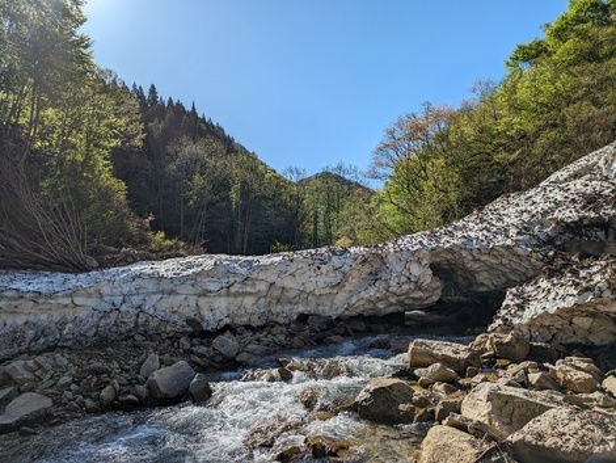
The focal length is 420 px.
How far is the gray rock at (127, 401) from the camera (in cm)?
746.5
